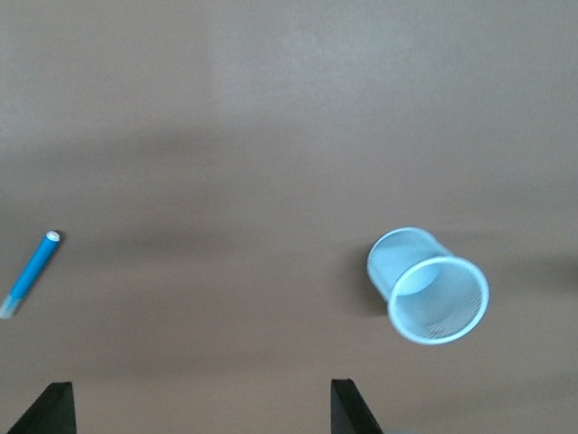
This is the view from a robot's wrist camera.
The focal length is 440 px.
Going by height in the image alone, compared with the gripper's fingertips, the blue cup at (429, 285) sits higher.
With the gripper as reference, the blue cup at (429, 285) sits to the right.
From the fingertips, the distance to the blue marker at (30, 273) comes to 41.2 cm.
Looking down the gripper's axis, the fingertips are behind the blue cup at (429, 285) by 32.1 cm.
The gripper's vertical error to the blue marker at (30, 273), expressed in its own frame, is 3.0 cm down.
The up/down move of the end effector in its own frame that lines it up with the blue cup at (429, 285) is 4.0 cm down.
